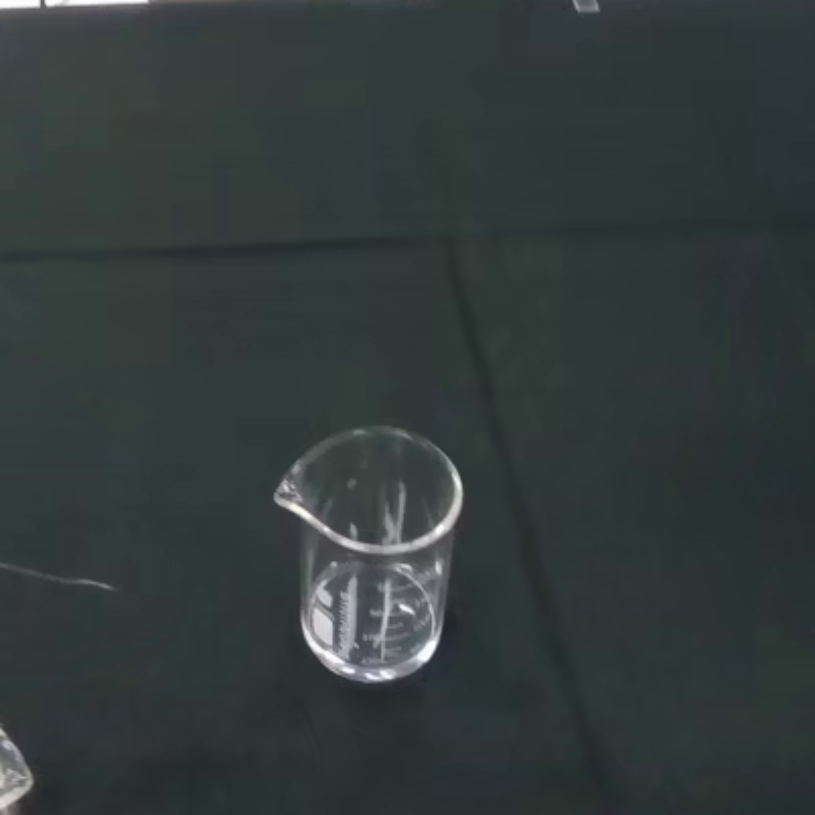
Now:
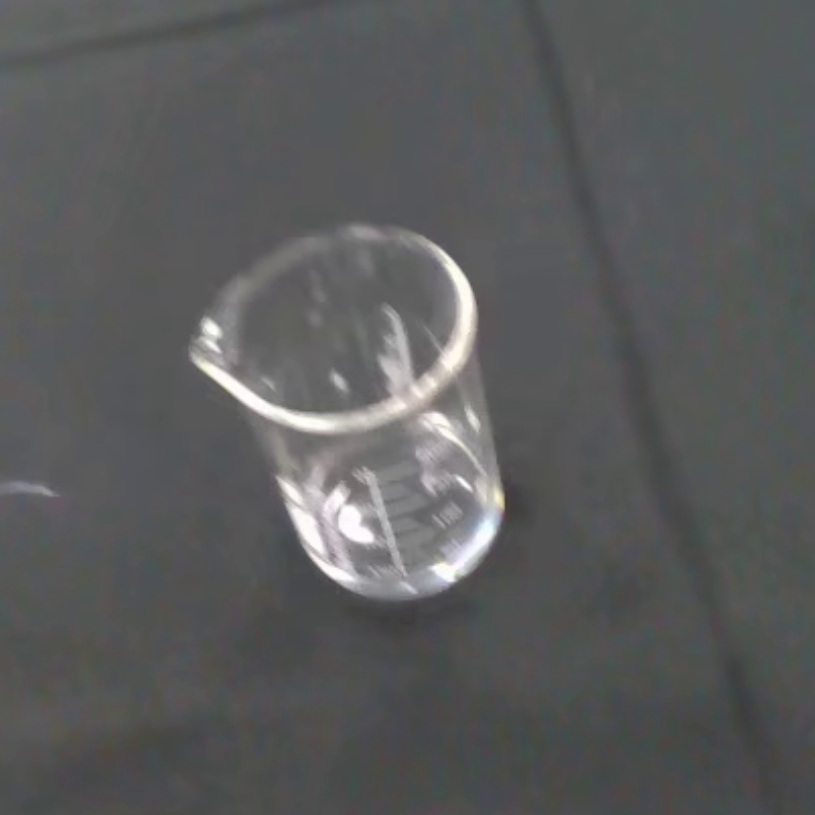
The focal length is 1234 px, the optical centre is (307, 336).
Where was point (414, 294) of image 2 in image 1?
[424, 478]
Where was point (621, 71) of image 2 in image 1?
[519, 338]
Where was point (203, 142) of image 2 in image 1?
[216, 341]
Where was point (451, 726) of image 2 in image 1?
[411, 766]
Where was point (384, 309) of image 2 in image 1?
[399, 483]
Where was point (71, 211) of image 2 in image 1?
[115, 379]
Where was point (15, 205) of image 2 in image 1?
[68, 368]
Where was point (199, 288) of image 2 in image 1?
[219, 450]
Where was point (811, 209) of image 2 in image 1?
[643, 452]
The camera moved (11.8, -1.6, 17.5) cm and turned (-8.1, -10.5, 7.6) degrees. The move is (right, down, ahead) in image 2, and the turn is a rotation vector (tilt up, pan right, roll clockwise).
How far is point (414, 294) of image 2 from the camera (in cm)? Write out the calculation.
In image 1: (424, 478)
Lens distortion: small
Without the rotation = (424, 478) rotated by (8.1, 10.5, -7.6) degrees = (664, 272)
Shift in x = 664 - 414 = 250 px
Pixels from centre = 664 - 307 = 357 px
Depth = (focal length · move right - pixels from centre · move ahead) / shift = (1234 · 11.8 - 357 · 17.5) / 250 = (14561.2 - 6247.5) / 250 = 8313.7 / 250 = 33.3 cm
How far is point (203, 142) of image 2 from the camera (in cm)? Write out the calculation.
In image 1: (216, 341)
Lens distortion: small
Without the rotation = (216, 341) rotated by (8.1, 10.5, -7.6) degrees = (433, 162)
Shift in x = 433 - 203 = 230 px
Pixels from centre = 433 - 307 = 126 px
Depth = (focal length · move right - pixels from centre · move ahead) / shift = (1234 · 11.8 - 126 · 17.5) / 230 = (14561.2 - 2205) / 230 = 12356.2 / 230 = 53.7 cm
